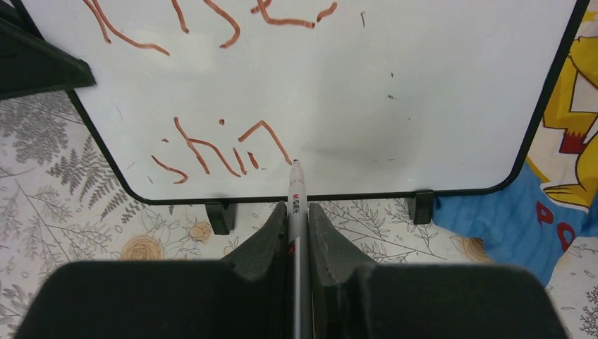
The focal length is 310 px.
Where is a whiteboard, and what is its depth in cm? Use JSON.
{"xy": [391, 92], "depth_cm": 19.0}
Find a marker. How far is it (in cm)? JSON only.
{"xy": [297, 305], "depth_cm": 9.0}
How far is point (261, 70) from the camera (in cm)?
18.9
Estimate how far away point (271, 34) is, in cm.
17.7
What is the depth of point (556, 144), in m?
0.247
